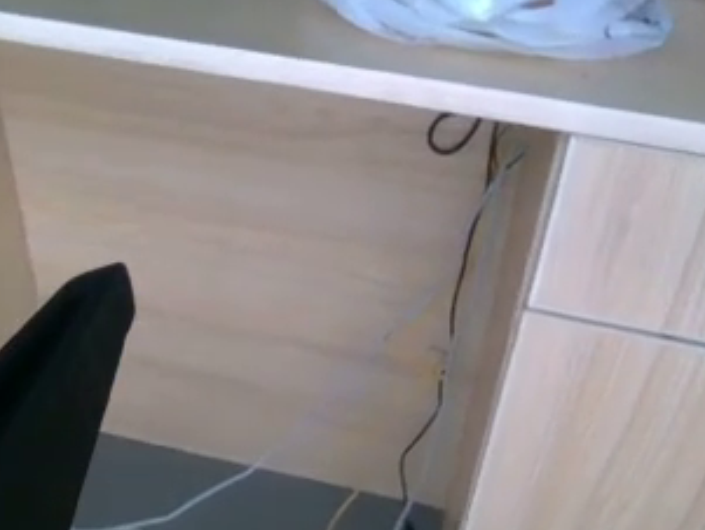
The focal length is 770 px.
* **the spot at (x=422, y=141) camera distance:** 96.8 cm
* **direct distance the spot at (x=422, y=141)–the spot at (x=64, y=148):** 51.7 cm
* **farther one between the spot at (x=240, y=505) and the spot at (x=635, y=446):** The spot at (x=240, y=505)
